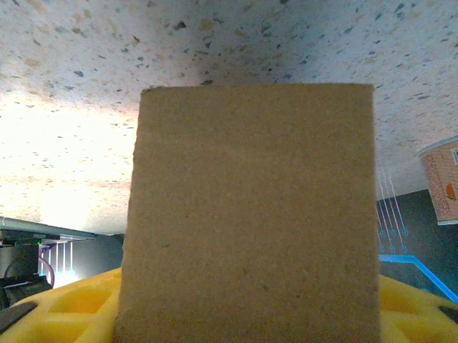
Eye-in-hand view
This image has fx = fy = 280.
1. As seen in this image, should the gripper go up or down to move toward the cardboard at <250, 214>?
up
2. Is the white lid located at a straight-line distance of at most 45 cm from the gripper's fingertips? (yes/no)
Yes
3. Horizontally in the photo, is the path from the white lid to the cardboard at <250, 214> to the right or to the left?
left
